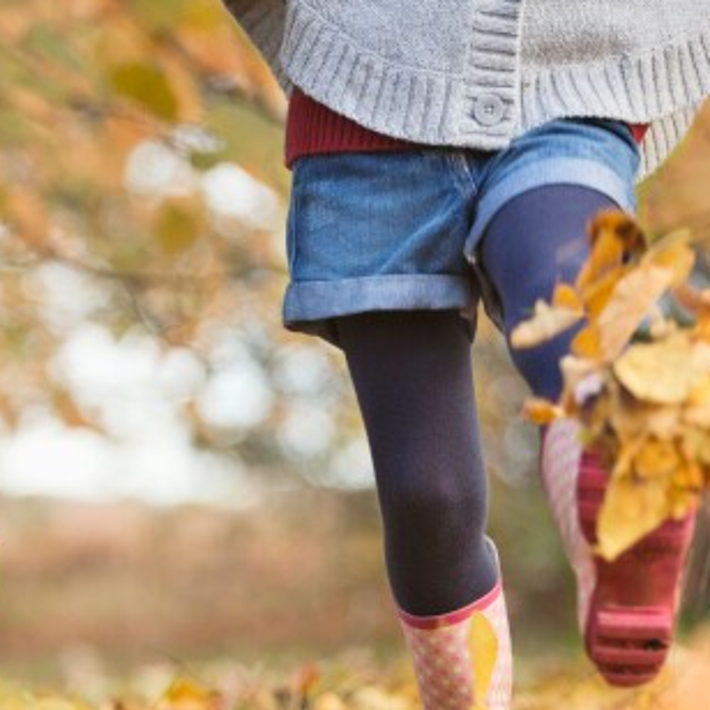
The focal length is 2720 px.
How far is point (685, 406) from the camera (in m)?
1.796
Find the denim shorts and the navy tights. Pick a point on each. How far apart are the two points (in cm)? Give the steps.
Denim shorts: at (427, 220), depth ~ 221.4 cm
Navy tights: at (443, 404), depth ~ 227.0 cm
Gap across the image ~ 14.7 cm
Depth gap = 227.0 - 221.4 = 5.6 cm
Total distance = sqrt(gap across the image**2 + depth gap**2) = sqrt(14.7**2 + 5.6**2) = 15.7 cm
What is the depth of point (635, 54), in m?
2.201
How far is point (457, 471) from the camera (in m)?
2.268
